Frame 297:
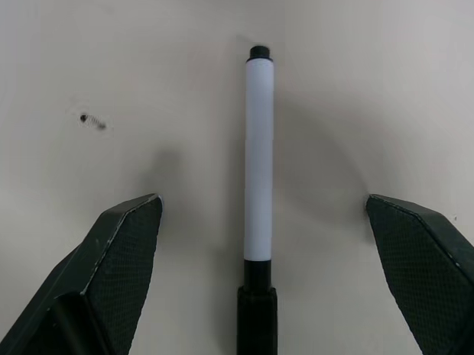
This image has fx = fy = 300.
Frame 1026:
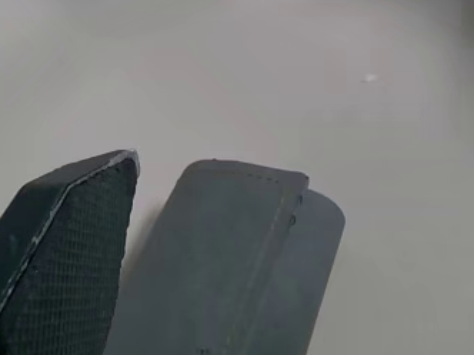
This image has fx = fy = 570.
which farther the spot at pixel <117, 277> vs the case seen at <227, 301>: The case seen at <227, 301>
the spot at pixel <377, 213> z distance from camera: 0.223 m
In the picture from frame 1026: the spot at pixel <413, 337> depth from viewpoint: 0.191 m
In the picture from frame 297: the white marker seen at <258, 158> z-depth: 0.097 m
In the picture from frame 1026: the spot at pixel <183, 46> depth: 0.299 m
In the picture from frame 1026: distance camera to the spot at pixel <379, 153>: 0.241 m
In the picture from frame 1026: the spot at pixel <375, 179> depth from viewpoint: 0.233 m
